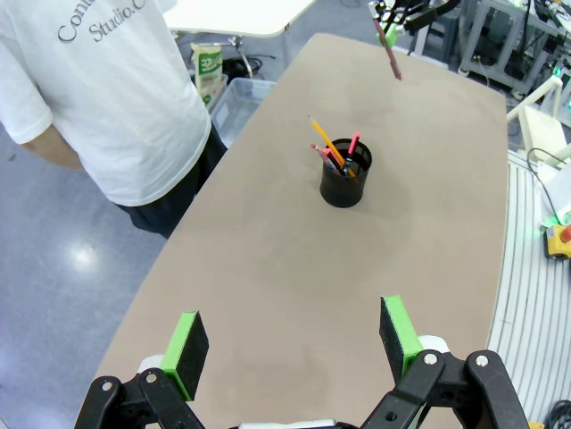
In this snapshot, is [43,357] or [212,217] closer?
[212,217]

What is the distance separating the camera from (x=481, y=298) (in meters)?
0.498

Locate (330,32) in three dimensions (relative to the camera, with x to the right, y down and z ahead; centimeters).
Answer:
(37.9, -161.2, 244.2)

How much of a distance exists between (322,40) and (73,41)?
688 millimetres

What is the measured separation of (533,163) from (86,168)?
1270 millimetres

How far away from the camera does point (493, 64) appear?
196.2 centimetres

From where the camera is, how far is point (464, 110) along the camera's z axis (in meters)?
0.711

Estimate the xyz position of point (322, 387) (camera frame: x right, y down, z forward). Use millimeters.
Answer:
(55, 256, 450)

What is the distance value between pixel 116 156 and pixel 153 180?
0.116 metres

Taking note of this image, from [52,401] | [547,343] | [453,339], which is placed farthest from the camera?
[52,401]

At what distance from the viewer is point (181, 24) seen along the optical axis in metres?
0.962

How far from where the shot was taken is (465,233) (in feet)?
1.830

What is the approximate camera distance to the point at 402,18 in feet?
1.446

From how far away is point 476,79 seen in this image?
210.8cm

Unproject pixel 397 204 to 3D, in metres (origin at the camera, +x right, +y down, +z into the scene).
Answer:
(0.212, -0.031, 0.593)

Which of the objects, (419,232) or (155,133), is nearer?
(419,232)

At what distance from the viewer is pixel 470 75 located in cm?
212.7

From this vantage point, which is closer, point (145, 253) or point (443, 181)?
point (443, 181)

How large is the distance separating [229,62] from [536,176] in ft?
6.828

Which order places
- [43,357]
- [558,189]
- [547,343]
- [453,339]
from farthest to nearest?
1. [43,357]
2. [558,189]
3. [547,343]
4. [453,339]

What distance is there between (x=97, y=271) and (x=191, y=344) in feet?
5.790

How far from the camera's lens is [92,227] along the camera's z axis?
1.686m

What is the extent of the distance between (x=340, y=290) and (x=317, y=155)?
28.1 cm
